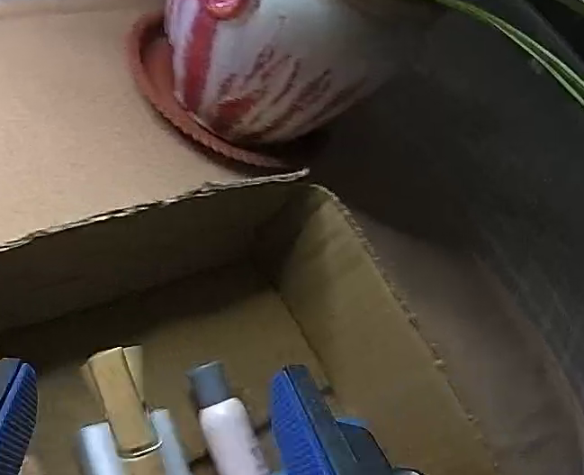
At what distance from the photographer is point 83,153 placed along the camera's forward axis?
0.903 ft

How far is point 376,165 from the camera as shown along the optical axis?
42.4 centimetres

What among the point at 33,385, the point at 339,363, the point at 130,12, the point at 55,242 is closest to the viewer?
the point at 33,385

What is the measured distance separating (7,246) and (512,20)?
120.4cm

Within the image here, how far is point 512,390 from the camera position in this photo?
14.63 inches

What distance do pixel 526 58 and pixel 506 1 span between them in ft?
1.140

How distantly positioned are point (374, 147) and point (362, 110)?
0.044 metres

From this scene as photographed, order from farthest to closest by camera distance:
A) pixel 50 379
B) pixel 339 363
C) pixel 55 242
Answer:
pixel 339 363, pixel 50 379, pixel 55 242

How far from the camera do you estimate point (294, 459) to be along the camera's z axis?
0.101 metres

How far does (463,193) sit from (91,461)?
40.0 centimetres

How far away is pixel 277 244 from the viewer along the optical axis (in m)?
0.280

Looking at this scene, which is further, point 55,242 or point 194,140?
point 194,140

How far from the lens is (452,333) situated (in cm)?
36.3

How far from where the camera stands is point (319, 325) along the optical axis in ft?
0.899

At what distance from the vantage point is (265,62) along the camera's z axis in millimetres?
266

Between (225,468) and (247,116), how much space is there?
19.0 cm

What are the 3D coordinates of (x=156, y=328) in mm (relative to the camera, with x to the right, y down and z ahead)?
(-59, 41, 238)

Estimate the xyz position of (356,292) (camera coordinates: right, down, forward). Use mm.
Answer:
(31, 25, 259)

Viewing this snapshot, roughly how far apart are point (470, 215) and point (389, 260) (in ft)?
0.455

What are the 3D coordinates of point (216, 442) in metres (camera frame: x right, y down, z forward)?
(-0.027, 0.080, 0.205)

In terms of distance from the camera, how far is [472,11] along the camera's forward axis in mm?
235

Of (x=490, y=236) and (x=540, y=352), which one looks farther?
(x=490, y=236)

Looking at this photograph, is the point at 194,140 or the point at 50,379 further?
the point at 194,140
